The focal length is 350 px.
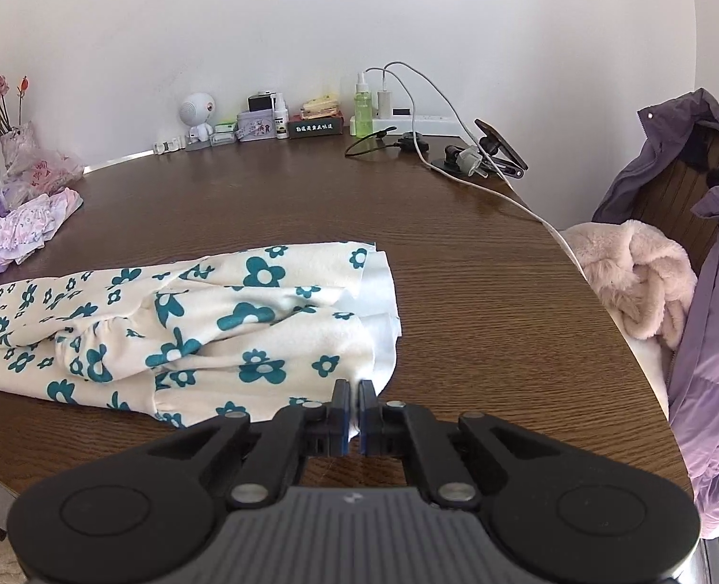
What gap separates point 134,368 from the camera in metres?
0.157

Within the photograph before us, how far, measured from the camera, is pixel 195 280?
0.677ft

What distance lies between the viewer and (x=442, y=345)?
20.0cm

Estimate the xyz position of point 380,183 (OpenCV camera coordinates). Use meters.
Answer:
(0.025, -0.130, 0.412)

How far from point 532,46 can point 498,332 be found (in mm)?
743

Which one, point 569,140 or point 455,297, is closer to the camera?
point 455,297

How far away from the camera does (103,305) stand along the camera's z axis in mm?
195

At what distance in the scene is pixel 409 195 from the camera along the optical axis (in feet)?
1.244

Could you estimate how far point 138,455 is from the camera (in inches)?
2.29

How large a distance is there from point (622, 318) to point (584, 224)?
14.9cm

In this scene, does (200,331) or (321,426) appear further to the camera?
(200,331)

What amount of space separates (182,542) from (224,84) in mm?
861

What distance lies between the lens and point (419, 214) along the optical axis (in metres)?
0.338

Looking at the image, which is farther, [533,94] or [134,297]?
[533,94]

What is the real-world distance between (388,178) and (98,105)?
0.858 m

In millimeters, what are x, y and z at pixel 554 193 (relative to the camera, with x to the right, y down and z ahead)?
(497, -255, 787)

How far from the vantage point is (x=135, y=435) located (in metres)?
0.152
